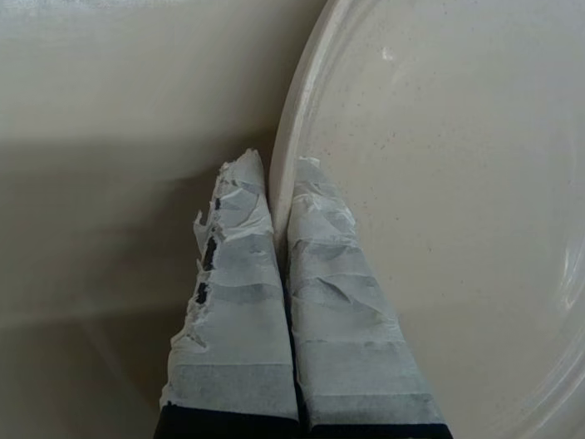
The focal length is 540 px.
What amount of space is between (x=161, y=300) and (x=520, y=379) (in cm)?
14.2

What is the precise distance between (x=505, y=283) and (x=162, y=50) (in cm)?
14.7

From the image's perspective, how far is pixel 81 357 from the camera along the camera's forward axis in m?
0.14

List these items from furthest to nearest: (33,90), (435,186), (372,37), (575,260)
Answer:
(575,260) → (435,186) → (372,37) → (33,90)

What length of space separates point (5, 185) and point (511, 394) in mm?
188

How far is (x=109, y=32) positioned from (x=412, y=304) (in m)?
0.13

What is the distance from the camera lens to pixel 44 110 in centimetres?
12.3

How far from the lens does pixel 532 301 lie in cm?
21.3

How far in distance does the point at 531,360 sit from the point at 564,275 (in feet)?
0.11

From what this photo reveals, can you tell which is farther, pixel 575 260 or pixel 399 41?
pixel 575 260

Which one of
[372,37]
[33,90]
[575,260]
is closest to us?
[33,90]

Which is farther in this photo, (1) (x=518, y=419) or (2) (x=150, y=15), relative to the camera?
(1) (x=518, y=419)

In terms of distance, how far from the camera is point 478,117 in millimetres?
185

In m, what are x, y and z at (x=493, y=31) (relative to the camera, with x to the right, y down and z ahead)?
(0.063, -0.060, 0.178)

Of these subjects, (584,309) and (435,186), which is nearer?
(435,186)

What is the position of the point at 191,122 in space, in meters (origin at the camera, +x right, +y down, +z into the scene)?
(-0.027, -0.026, 0.141)

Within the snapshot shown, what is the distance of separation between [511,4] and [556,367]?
0.441 feet

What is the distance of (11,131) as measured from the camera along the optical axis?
120mm

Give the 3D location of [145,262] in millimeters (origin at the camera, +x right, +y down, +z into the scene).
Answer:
(-40, 12, 143)

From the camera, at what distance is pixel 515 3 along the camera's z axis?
178mm

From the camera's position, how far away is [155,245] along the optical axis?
144 millimetres

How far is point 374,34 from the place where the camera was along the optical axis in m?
0.16

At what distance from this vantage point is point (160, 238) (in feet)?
0.47
